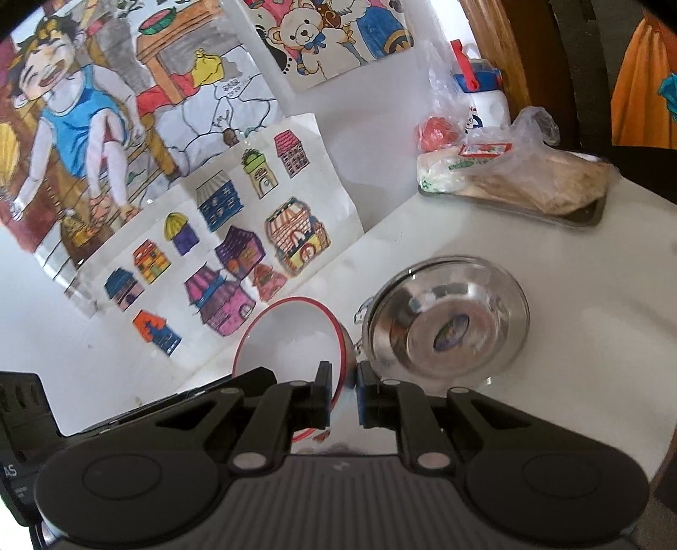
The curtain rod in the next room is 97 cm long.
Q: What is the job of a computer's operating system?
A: It manages the computer's hardware and lets other programs run.
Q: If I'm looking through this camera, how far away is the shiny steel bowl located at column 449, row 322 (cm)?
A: I'd estimate 31.1 centimetres.
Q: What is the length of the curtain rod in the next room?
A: 97 cm
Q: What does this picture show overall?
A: A black gripper reaches over a white tabletop with a red-rimmed white container, a shiny metal dish and a tray of bagged items, beside a wall covered in colourful drawings.
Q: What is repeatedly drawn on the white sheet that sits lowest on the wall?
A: Small colourful houses
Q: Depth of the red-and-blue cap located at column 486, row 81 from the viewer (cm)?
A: Estimated at 38.6 centimetres.
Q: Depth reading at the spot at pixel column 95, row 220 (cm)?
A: That's 28.5 centimetres.
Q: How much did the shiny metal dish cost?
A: The photo can't tell us what the dish cost.
